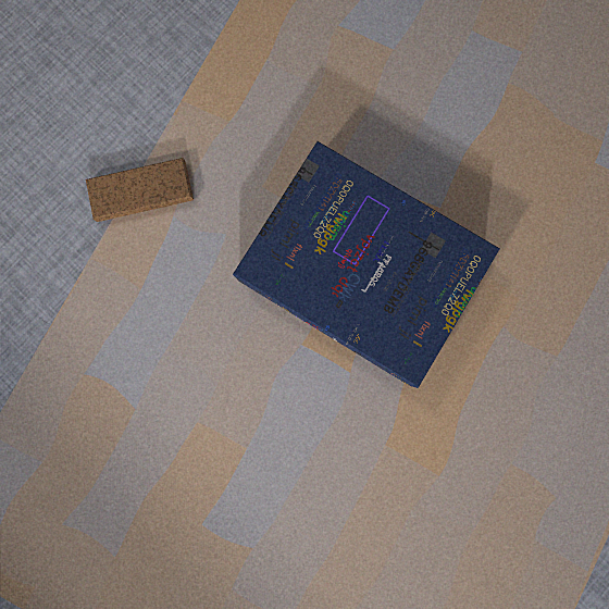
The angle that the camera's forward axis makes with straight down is 6°.
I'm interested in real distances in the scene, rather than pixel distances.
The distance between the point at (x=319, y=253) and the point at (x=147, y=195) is 105 millimeters.
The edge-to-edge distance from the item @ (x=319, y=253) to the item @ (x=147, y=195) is 47 millimeters.
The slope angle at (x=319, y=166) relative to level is 0°.
